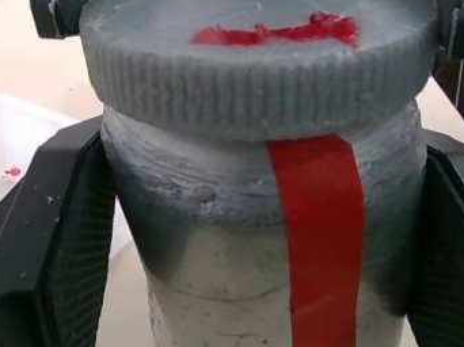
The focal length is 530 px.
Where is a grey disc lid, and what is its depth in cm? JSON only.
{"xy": [274, 90], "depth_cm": 5.9}
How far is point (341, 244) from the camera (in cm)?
6.7
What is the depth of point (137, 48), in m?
0.064
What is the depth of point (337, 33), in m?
0.063
